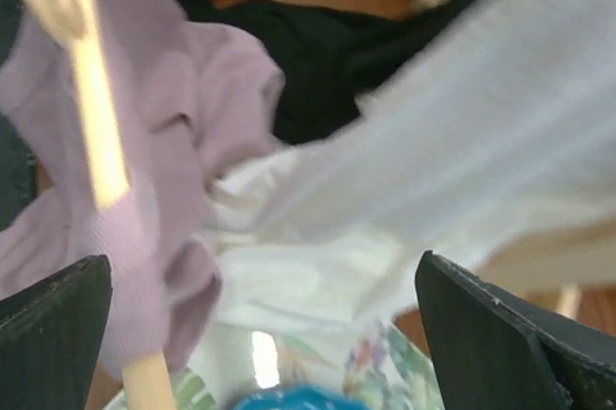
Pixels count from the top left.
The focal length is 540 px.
* **the leaf-printed tray at 379,369 depth along approach from the jaw tips:** 4.3 inches.
* **forward distance from the jaw tips along the approach axis to the white garment at 542,118:** 2.4 inches.
* **left or right from the gripper to the white garment at 542,118:** Right.
* **the leaf-printed tray at 379,369 L/R of the jaws:** Right.
